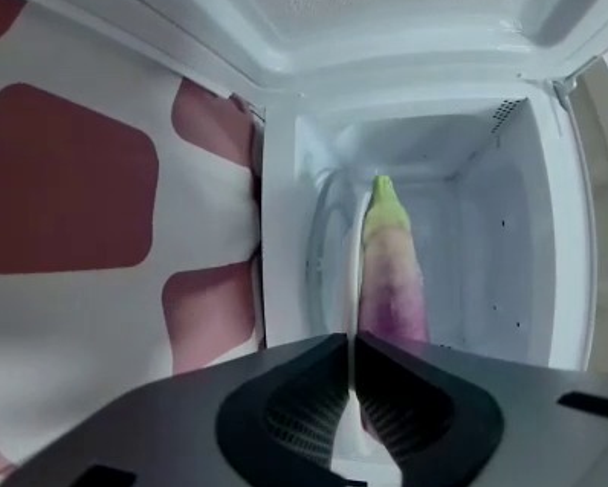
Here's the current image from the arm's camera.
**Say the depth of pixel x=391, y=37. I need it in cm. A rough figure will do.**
The depth is 8cm.

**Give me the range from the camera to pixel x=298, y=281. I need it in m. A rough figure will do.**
I'd estimate 0.16m.

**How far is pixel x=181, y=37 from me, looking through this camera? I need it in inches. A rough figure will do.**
The camera is 3in from pixel x=181, y=37.

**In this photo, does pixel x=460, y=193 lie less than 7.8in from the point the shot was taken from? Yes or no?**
No

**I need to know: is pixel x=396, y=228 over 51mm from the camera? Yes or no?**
Yes

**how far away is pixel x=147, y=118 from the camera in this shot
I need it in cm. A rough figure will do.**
Pixel x=147, y=118 sits about 10cm away.

